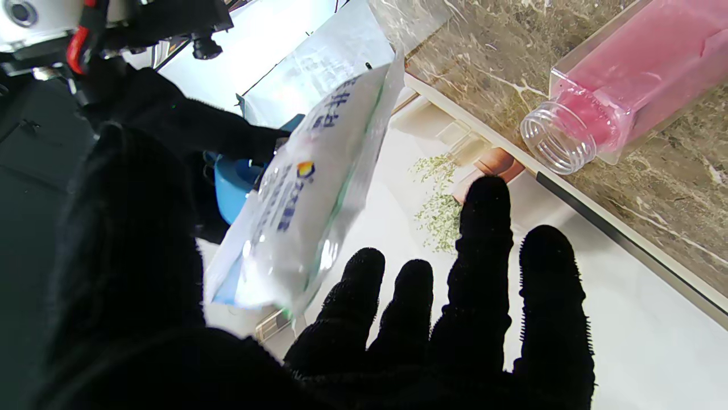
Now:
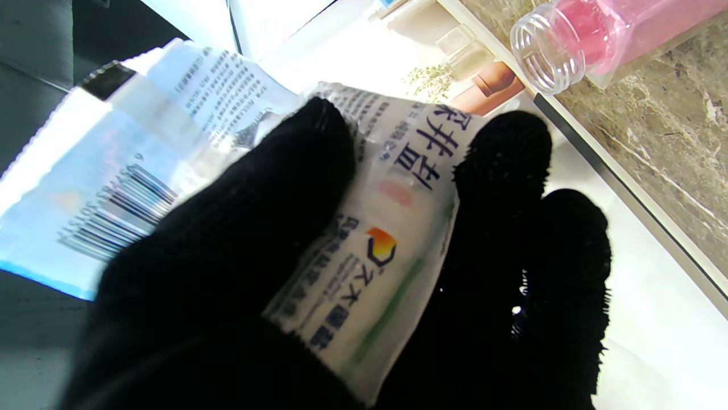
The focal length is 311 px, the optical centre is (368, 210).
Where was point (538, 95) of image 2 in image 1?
[539, 174]
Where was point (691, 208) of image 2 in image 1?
[724, 269]
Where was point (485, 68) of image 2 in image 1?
[484, 153]
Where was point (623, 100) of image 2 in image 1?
[625, 172]
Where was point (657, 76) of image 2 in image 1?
[654, 149]
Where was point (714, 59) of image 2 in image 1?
[703, 130]
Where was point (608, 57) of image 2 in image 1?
[615, 138]
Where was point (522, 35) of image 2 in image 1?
[530, 126]
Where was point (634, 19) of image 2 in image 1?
[632, 107]
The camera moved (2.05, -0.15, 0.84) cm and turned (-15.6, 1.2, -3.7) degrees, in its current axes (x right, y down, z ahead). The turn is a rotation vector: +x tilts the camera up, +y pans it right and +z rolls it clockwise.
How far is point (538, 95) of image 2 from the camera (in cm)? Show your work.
Match in image 1: (539, 174)
Lens distortion: small
Without the rotation = (539, 174) rotated by (15.6, -1.2, 3.7) degrees = (547, 96)
Shift in x = 547 − 538 = 9 px, too small to triangulate
Depth by eye ≈ 56.5 cm
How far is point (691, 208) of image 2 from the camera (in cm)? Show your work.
Match in image 1: (724, 269)
Lens distortion: too large to triangulate
Depth by eye ≈ 34.0 cm
